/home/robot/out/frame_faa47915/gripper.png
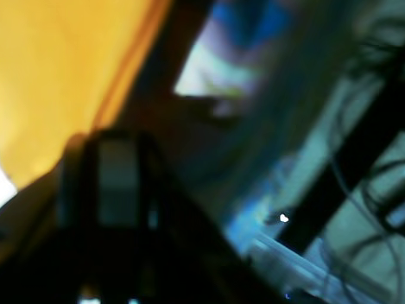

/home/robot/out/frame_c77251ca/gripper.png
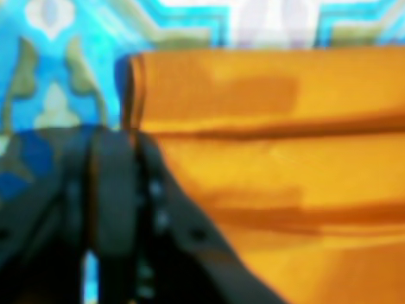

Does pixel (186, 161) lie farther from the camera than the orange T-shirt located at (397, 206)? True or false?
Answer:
False
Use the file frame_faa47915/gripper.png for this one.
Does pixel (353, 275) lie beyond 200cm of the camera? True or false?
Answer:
False
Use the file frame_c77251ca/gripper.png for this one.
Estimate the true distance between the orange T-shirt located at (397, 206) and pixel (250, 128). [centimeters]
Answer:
About 6.0cm apart.
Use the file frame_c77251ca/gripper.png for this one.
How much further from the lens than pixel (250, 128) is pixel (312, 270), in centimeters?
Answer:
About 2.4cm.
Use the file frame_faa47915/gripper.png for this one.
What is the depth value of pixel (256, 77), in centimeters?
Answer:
Approximately 12.3cm.
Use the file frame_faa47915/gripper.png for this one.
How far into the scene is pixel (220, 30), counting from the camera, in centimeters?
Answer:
The camera is 11.4cm from pixel (220, 30).
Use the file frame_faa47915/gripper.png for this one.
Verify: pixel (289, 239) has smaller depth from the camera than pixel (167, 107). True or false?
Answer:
False
